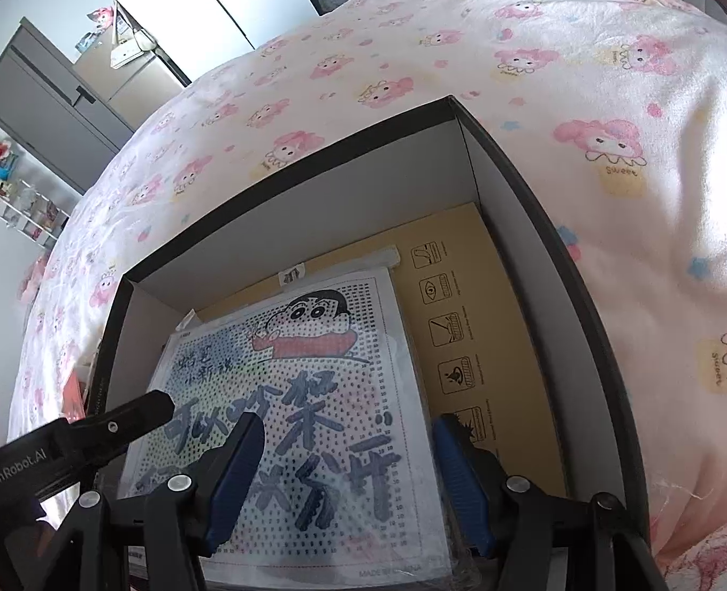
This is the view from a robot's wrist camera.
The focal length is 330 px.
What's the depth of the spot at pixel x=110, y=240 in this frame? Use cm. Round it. 50
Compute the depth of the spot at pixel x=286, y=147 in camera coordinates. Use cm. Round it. 39
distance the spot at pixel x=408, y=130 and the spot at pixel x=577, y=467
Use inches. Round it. 8
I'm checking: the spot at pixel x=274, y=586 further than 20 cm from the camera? no
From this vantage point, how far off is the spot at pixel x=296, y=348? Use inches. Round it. 7
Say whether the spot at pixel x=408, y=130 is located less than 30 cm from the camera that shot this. yes
